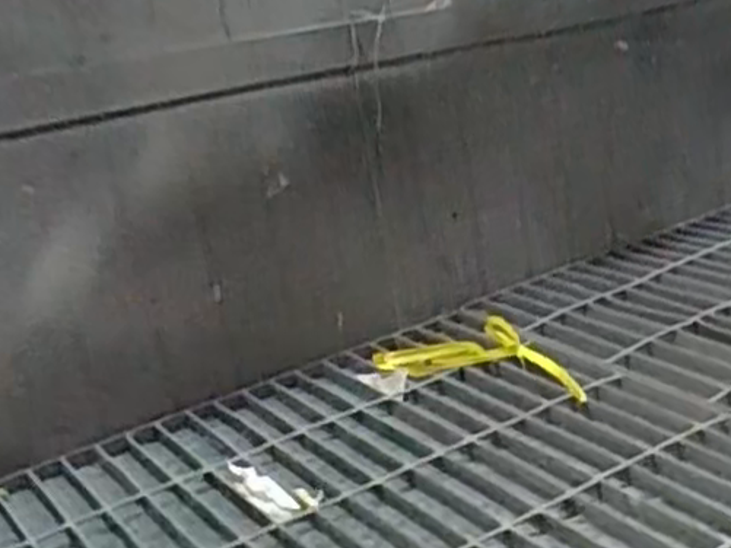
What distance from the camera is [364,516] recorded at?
110.1cm

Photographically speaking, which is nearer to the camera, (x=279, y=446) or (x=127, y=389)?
(x=279, y=446)

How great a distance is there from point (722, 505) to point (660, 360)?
1.057 feet

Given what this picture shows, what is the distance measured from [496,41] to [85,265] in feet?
2.279

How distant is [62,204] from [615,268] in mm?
882

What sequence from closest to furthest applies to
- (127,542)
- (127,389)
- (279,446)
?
(127,542), (279,446), (127,389)

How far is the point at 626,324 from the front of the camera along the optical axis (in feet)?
5.012

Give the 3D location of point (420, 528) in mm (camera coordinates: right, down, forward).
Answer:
(62, 281, 1080)

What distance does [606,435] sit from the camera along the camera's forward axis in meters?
1.206

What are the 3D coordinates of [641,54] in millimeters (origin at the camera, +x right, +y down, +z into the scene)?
(498, -394, 1788)

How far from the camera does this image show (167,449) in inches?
53.51

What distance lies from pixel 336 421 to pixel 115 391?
31.2cm

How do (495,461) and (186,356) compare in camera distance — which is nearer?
(495,461)

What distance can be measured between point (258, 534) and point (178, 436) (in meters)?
0.306

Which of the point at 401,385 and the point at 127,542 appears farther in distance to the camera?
the point at 401,385

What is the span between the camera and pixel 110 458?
1332 mm

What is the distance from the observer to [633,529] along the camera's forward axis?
100.2cm

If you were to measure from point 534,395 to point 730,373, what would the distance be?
0.257 meters

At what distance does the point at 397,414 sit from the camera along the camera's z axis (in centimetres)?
136.7

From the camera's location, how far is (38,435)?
1324 millimetres

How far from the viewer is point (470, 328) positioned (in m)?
1.523

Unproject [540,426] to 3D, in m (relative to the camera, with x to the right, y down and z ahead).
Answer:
(0.225, 0.195, 1.251)

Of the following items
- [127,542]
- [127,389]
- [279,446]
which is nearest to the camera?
[127,542]
